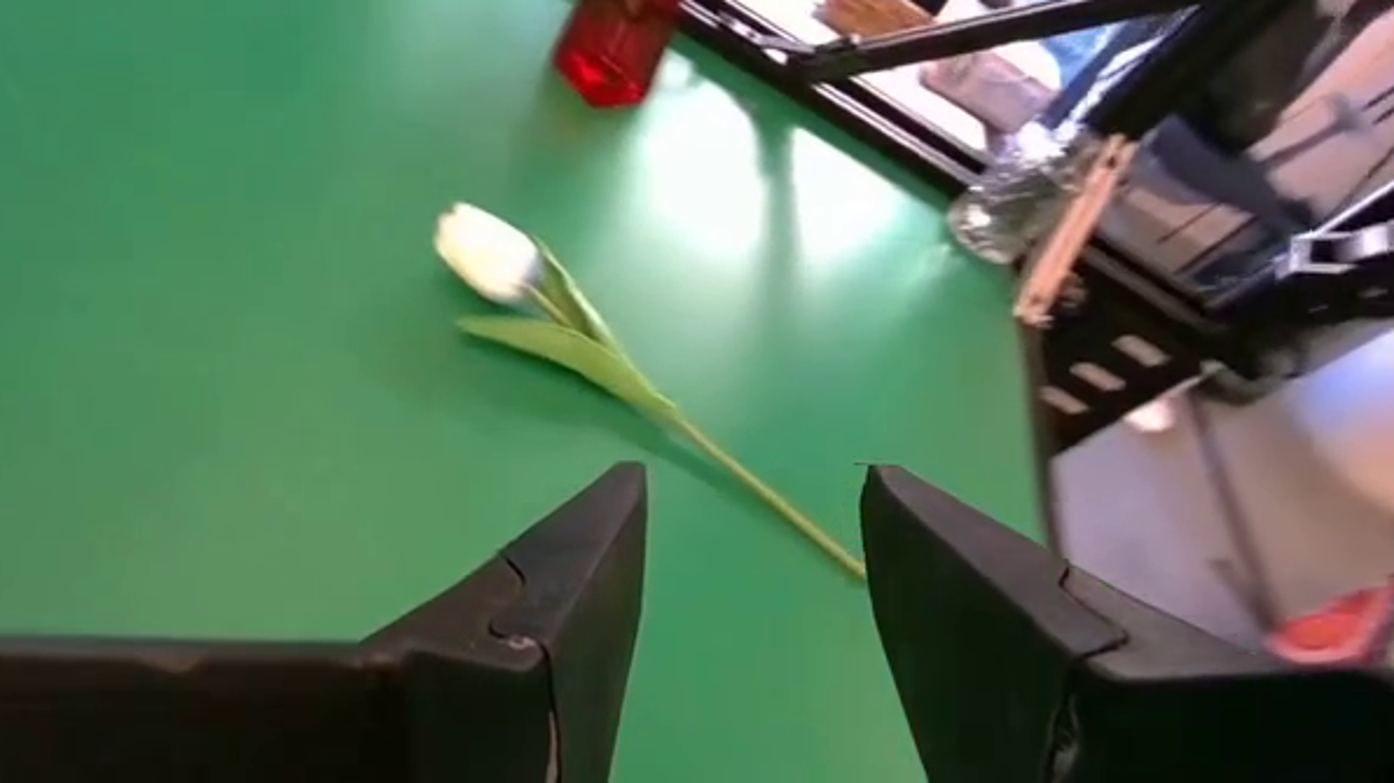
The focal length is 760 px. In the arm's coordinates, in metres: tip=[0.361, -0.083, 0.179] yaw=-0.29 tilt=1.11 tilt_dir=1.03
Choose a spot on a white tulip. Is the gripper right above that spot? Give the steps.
White tulip: pixel (482, 246)
Spot straight below the gripper: (430, 772)
Error right in the picture: about -0.026 m (measured in the arm's xy plane; from this camera angle, the point appears right of the landing spot)
Error up in the picture: about 0.198 m
Picture right, in the arm's axes = (cos(yaw), sin(yaw)) = (cos(-0.29), sin(-0.29)) = (0.958, -0.286)
Picture up, in the arm's axes = (-sin(yaw), cos(yaw)) = (0.286, 0.958)
Move = error right * picture right + error up * picture up = -0.026 * (0.958, -0.286) + 0.198 * (0.286, 0.958) = (0.032, 0.197) m
Target = tip + move = (0.361, -0.083) + (0.032, 0.197) = (0.393, 0.114) m
Distance to move = sqrt(0.032^2 + 0.197^2) = 0.200 m
Lined up (within 0.02 m)? 0.200 >= 0.02, so no
